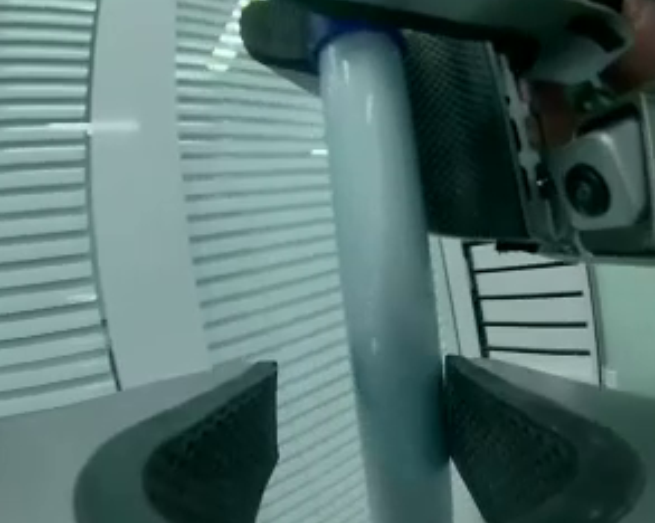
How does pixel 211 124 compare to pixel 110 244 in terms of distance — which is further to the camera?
pixel 211 124

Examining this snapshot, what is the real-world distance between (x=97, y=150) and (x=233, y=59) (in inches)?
8.06

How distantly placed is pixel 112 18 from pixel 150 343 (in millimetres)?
356

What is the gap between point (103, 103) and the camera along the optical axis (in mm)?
294

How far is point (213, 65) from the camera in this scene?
0.364 meters

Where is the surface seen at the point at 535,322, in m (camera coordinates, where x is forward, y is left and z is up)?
(1.301, -0.872, -0.290)

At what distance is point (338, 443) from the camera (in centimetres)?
44.6

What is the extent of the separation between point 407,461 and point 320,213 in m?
0.389

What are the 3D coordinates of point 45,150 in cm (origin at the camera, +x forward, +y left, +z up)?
(26.8, 27.6, 9.4)

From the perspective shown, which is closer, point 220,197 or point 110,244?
point 110,244

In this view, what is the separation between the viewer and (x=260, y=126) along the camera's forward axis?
39.9 centimetres

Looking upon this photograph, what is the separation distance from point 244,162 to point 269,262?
12.4 cm

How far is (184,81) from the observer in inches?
13.56

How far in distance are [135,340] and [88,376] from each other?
57 millimetres

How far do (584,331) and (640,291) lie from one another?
10.66 inches

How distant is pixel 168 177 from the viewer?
33.3 cm

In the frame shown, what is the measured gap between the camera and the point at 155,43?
320 millimetres

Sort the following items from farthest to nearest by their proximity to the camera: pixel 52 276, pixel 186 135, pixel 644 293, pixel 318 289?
pixel 644 293, pixel 318 289, pixel 186 135, pixel 52 276

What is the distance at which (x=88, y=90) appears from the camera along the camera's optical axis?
28.6 cm

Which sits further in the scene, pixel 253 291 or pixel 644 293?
pixel 644 293

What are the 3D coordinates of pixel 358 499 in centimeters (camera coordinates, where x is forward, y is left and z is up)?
(46.2, -3.9, -35.3)

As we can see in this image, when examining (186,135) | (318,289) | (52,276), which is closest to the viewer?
(52,276)

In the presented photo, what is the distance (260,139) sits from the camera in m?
0.399
